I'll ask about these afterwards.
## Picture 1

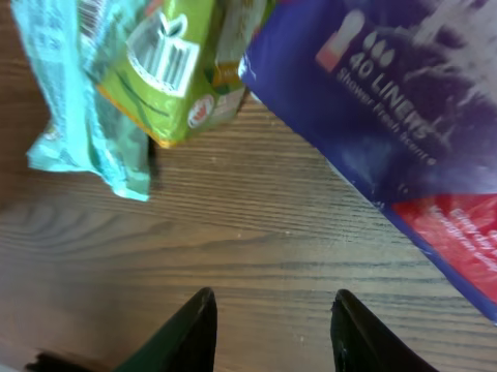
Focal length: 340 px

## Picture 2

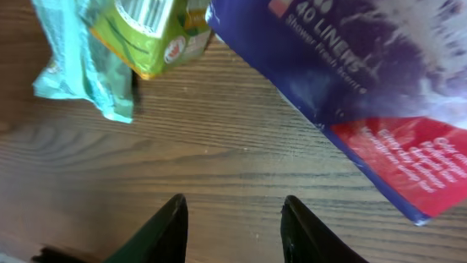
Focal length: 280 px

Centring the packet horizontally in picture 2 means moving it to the left.
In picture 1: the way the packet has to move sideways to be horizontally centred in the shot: left.
